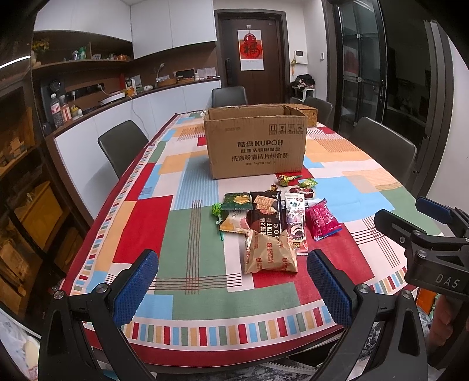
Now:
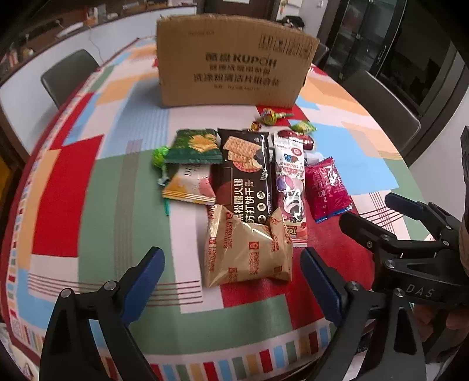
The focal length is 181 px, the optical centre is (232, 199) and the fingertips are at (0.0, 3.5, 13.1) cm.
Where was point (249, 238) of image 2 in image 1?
[267, 242]
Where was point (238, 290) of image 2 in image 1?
[263, 277]
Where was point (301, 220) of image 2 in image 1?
[302, 238]
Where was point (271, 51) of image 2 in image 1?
[278, 134]
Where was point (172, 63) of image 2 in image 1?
[216, 150]
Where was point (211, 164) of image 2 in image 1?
[246, 211]
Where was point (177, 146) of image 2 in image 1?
[226, 202]
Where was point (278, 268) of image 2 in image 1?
[285, 259]
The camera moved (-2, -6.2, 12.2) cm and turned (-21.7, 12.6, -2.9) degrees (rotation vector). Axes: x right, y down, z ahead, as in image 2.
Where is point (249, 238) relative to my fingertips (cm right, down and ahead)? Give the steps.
In image 1: (267, 242)
Lens distortion: small
With the camera's turn undone = (267, 242) rotated by (21.7, -12.6, 2.9) degrees = (226, 173)
Parallax in y = 173 - 238 = -65 px
Pixels from centre = 173 - 199 = -26 px
Depth = (focal length × move down - pixels from centre × move ahead) / parallax = (181 × (-6.2) - (-26) × 12.2) / (-65) = (-1122.2 - (-317.2)) / (-65) = -805 / (-65) = 12.4 cm
Right of the camera = (x - centre x) × depth / focal length = (249 - 232) × 12.4 / 181 = 1.2 cm
Down from the camera = (y - centre y) × depth / focal length = (238 - 199) × 12.4 / 181 = 2.7 cm
Offset = (right, down, depth) - fingertips = (1.2, 2.7, 12.4) - (0.0, 3.5, 13.1) = (1.2, -0.8, -0.7) cm
Between the fingers? yes
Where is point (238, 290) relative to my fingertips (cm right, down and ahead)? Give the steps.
In image 1: (263, 277)
Lens distortion: small
With the camera's turn undone = (263, 277) rotated by (21.7, -12.6, 2.9) degrees = (220, 204)
Parallax in y = 204 - 290 = -86 px
Pixels from centre = 204 - 199 = 5 px
Depth = (focal length × move down - pixels from centre × move ahead) / parallax = (181 × (-6.2) - 5 × 12.2) / (-86) = (-1122.2 - 61) / (-86) = -1183.2 / (-86) = 13.8 cm
Right of the camera ≈ 0.6 cm
Down from the camera ≈ 7.7 cm
Offset = (right, down, depth) - fingertips = (0.6, 7.7, 13.8) - (0.0, 3.5, 13.1) = (0.6, 4.2, 0.7) cm
Between the fingers? no
